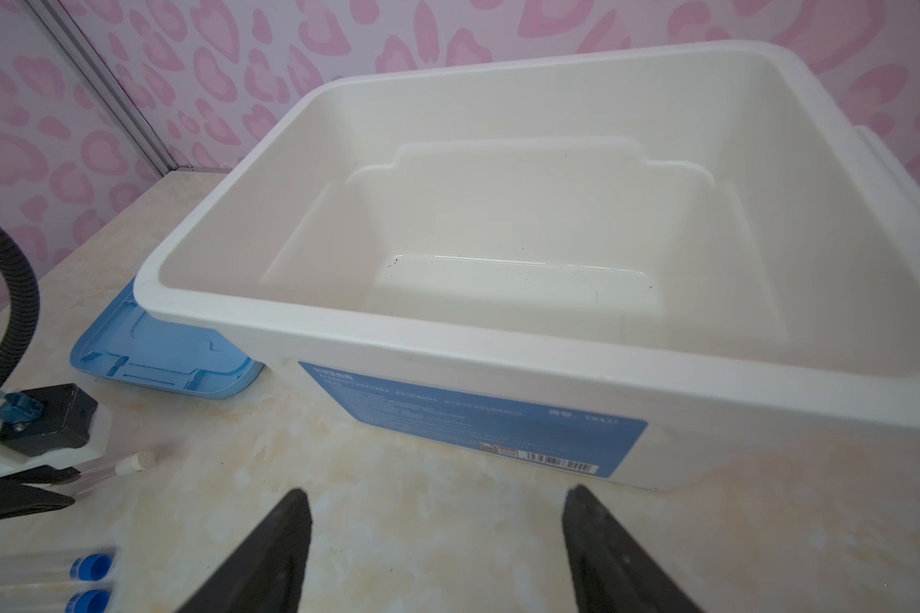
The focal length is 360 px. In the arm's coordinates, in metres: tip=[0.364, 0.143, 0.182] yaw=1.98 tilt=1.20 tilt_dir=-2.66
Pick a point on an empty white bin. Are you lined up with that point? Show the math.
Empty white bin: at (424, 337)
Spot straight below the gripper: (484, 582)
Error right in the picture ≈ -0.001 m
Error up in the picture ≈ 0.052 m
Picture right, in the arm's axes = (cos(yaw), sin(yaw)) = (cos(1.98), sin(1.98)) = (-0.398, 0.917)
Picture up, in the arm's axes = (-sin(yaw), cos(yaw)) = (-0.917, -0.398)
Move = error right * picture right + error up * picture up = -0.001 * (-0.398, 0.917) + 0.052 * (-0.917, -0.398) = (-0.047, -0.022) m
New position = tip + move = (0.364, 0.143) + (-0.047, -0.022) = (0.317, 0.121) m
Distance to move = sqrt((-0.047)^2 + (-0.022)^2) = 0.052 m
Lined up (within 0.02 m)? 0.052 >= 0.02, so no
